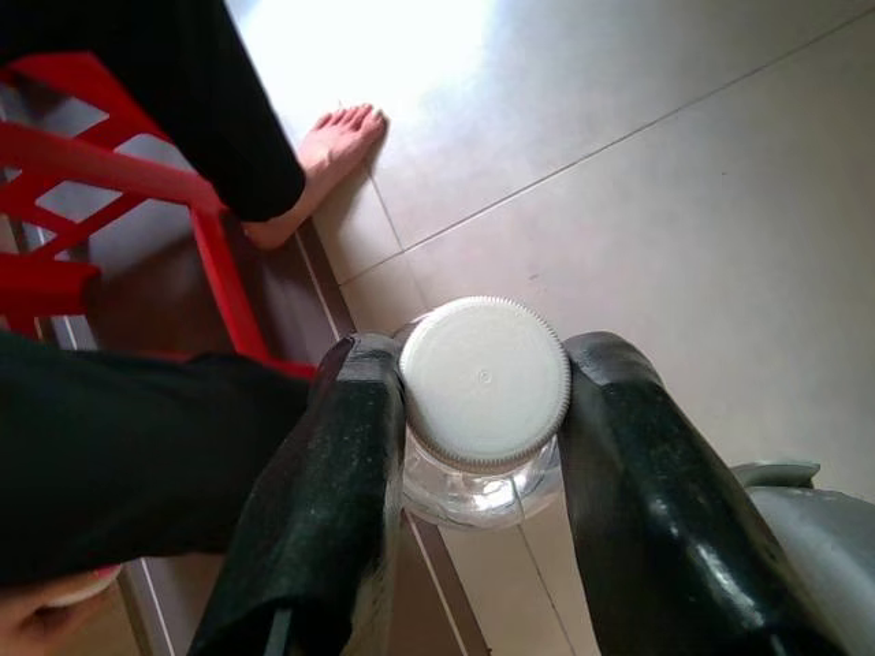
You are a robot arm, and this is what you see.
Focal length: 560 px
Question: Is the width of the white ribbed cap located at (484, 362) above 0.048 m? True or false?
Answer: False.

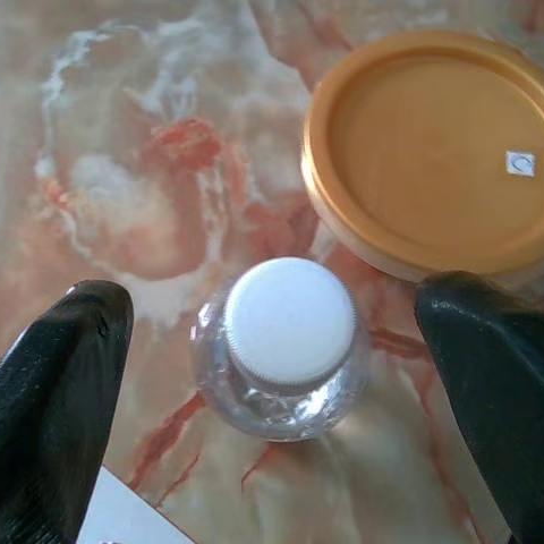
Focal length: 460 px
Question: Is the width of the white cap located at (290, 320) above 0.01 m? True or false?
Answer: True.

